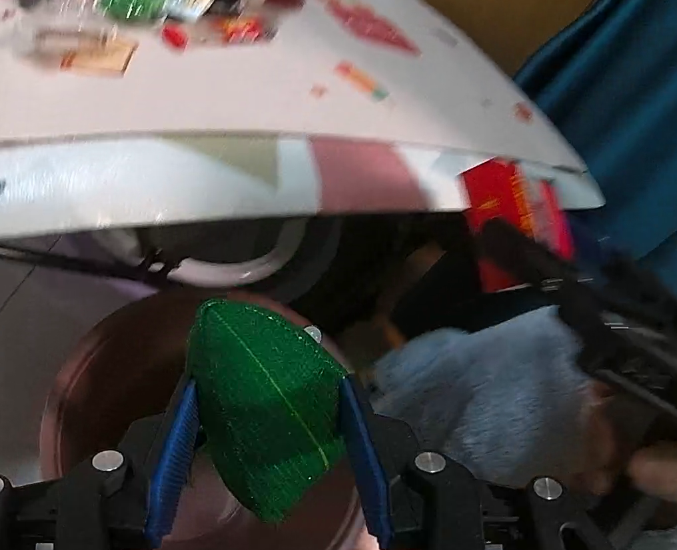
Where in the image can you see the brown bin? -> (90, 409)
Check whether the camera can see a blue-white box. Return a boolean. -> false
